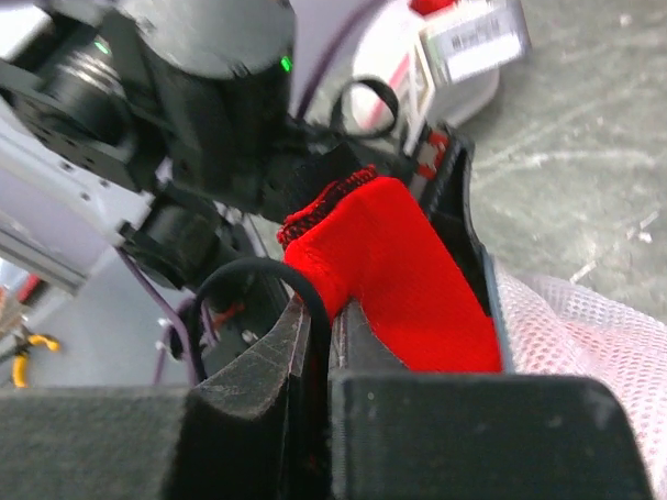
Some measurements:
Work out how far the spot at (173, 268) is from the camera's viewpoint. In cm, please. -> 42.7 cm
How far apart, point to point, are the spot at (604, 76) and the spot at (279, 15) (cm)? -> 38.3 cm
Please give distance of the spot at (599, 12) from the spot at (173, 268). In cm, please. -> 49.7 cm
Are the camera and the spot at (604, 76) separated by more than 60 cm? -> No
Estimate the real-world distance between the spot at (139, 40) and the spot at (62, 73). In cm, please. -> 9.5 cm
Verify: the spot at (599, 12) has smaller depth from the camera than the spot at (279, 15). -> No
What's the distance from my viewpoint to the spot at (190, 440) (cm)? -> 3.3 cm
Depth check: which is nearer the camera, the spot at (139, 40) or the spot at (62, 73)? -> The spot at (139, 40)
